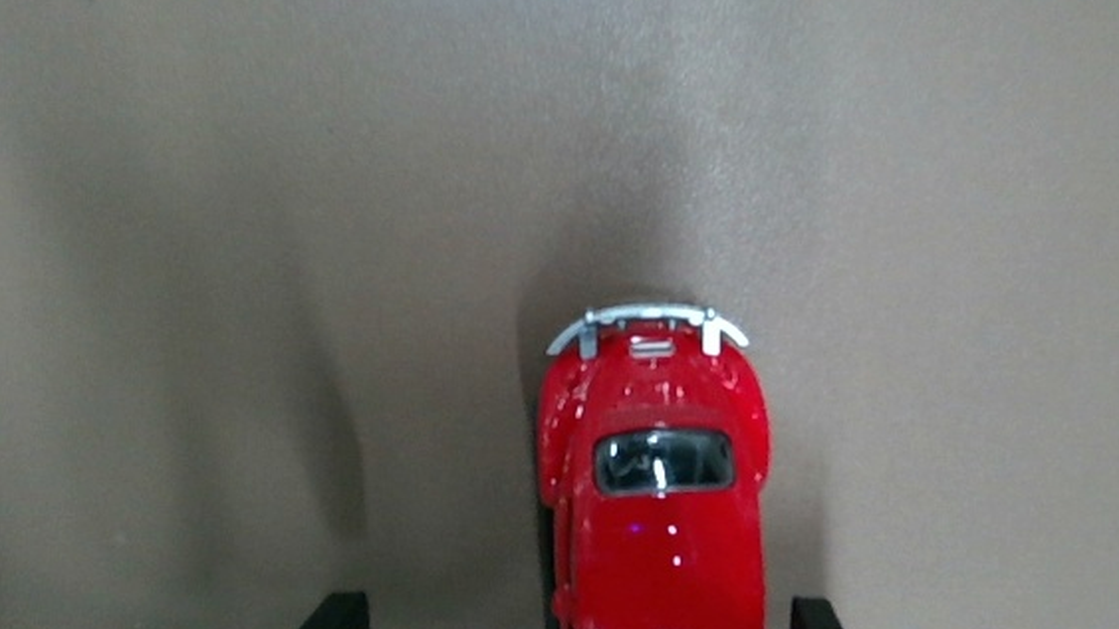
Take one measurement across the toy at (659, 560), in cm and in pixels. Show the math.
True size ≈ 3.7 cm
Edge pixels: (554, 560), (762, 560)
Size in pixels = 762 - 554 = 208 px
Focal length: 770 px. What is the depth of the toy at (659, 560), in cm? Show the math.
Distance from the camera = focal length × true size / size in pixels = 770 × 3.7 / 208 = 13.7 cm
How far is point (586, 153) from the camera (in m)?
0.147
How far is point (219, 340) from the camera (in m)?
0.146
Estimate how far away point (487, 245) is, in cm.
14.8
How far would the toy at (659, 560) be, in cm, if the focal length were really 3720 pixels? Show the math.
Distance from the camera = focal length × true size / size in pixels = 3720 × 3.7 / 208 = 66.2 cm
